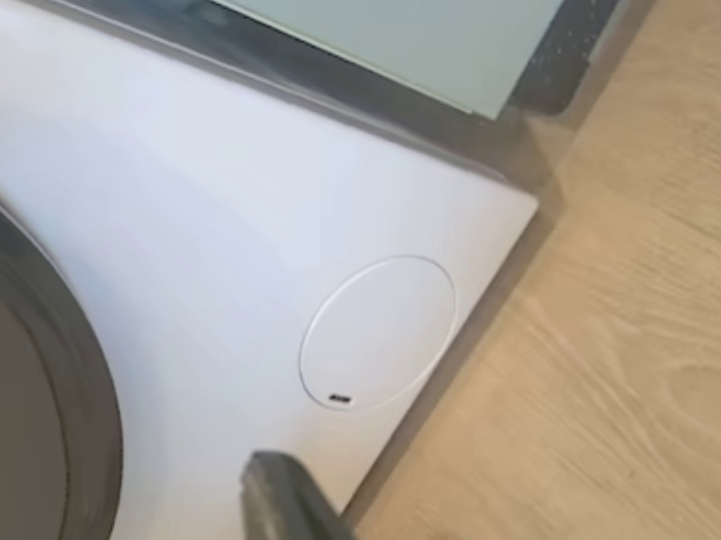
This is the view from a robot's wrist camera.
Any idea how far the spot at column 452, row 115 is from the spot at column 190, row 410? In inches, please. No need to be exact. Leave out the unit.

9

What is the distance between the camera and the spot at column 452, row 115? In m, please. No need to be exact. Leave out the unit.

0.60

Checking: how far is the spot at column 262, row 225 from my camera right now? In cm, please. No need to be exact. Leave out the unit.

53

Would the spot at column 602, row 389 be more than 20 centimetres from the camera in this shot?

Yes

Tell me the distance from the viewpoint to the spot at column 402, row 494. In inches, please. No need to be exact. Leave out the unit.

27

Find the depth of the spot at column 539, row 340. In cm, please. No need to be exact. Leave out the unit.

64

